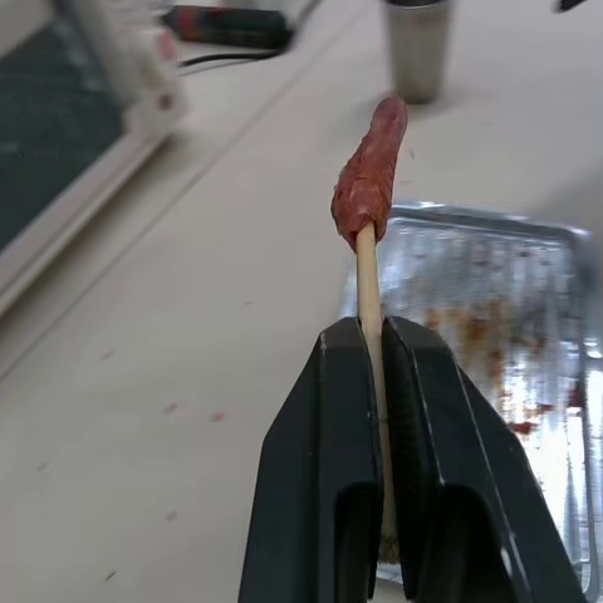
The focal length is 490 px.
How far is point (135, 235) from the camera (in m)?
0.375
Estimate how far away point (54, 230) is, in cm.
32.4
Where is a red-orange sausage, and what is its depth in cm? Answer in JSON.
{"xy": [361, 200], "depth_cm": 13.2}
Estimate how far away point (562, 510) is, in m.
0.210
